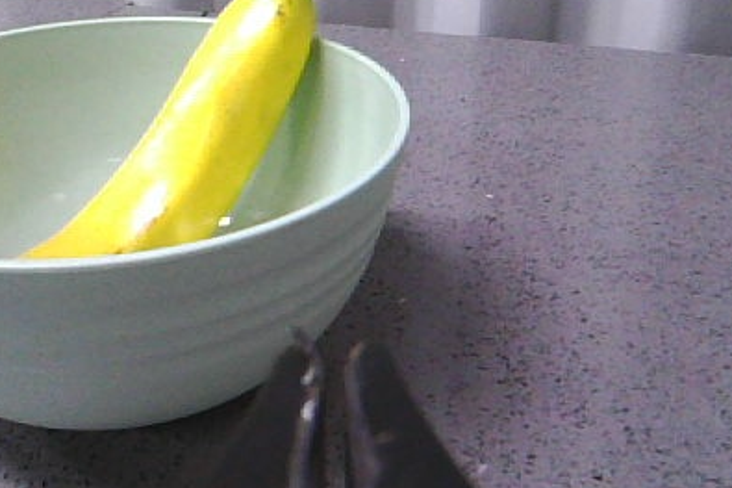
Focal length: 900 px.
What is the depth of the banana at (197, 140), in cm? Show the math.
Actual size ≈ 4.3 cm
Edges: (160, 110), (248, 181)
Size in the image = √((248 − 160)² + (181 − 110)²) = 113 px
Depth = focal length × actual size / size in the image = 900 × 4.3 / 113 = 34.2 cm
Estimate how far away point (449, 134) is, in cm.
51.3
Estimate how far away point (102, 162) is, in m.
0.388
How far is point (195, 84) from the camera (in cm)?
34.5
